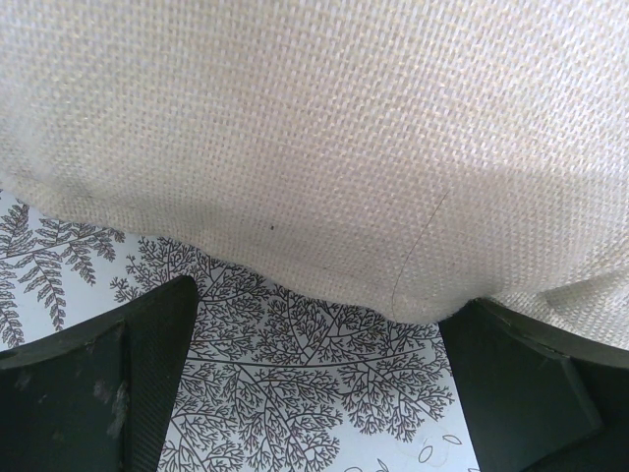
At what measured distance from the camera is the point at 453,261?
0.281 ft

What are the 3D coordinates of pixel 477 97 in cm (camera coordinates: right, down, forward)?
(3.0, -2.5, 6.9)

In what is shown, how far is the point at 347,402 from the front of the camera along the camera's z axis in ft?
0.502

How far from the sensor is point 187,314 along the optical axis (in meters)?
0.138

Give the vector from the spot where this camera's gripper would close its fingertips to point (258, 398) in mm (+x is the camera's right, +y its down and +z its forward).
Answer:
(-22, 45, 2)

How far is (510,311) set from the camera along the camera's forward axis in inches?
4.09

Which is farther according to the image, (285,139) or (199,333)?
(199,333)

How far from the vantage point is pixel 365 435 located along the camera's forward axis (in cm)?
15.1

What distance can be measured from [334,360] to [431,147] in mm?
109

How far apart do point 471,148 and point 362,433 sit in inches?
4.85

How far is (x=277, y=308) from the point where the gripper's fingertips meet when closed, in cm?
2.1

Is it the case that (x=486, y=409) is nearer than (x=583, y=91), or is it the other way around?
(x=583, y=91)

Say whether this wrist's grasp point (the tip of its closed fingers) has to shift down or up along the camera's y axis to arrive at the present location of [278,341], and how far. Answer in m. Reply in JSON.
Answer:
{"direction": "down", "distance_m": 0.024}

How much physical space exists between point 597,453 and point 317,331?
10.4 centimetres

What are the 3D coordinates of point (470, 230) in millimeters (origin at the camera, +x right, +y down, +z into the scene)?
(33, -1, 80)

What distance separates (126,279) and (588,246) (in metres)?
0.157

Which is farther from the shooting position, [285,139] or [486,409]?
[486,409]

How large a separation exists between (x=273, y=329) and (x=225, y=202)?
0.285ft

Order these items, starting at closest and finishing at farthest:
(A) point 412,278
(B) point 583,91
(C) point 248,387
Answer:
(B) point 583,91
(A) point 412,278
(C) point 248,387

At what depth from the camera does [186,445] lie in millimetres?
146

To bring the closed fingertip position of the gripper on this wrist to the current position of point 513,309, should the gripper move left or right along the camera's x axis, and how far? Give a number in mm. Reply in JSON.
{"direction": "right", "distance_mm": 56}

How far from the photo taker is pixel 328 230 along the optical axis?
0.083m

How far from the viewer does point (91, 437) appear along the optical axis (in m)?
0.080

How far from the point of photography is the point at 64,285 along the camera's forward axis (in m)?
0.156

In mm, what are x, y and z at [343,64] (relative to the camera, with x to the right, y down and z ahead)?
(6, -30, 67)

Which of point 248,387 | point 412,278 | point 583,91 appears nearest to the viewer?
point 583,91
